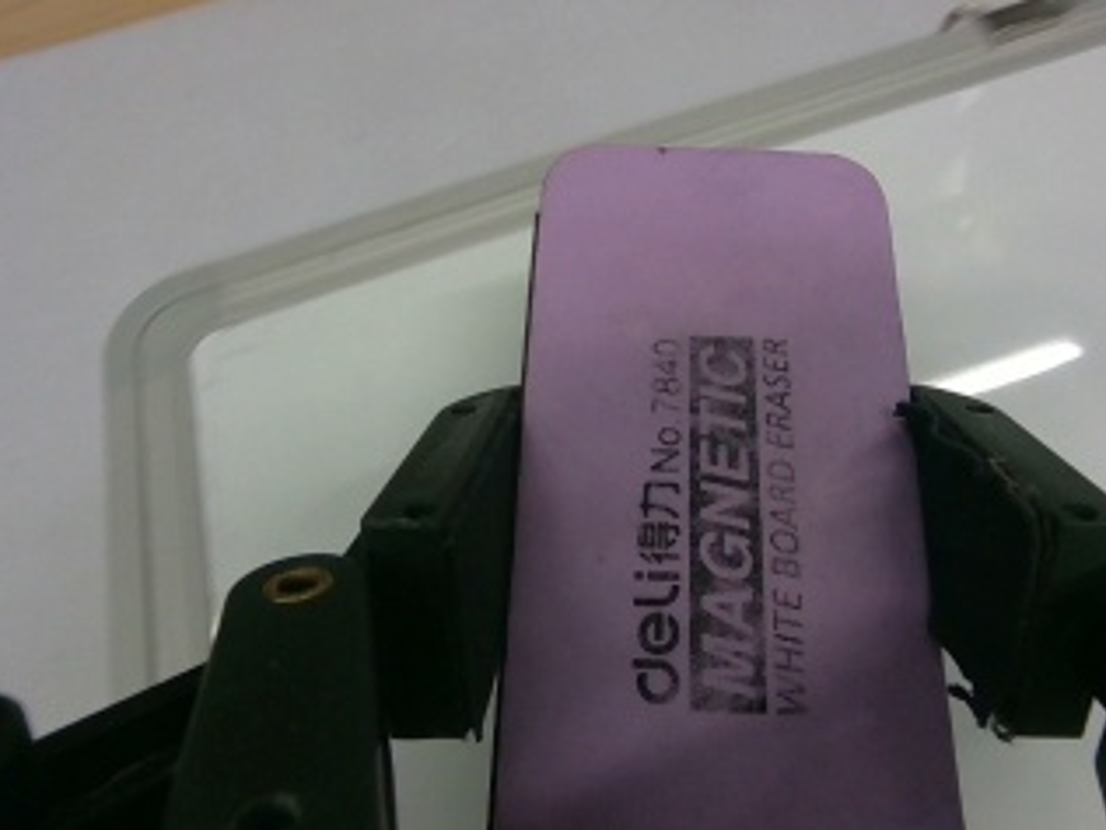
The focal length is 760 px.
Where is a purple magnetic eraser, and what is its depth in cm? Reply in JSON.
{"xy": [726, 709], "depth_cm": 7.6}
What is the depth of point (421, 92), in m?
0.200
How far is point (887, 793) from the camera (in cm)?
7.4
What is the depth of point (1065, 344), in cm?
14.2
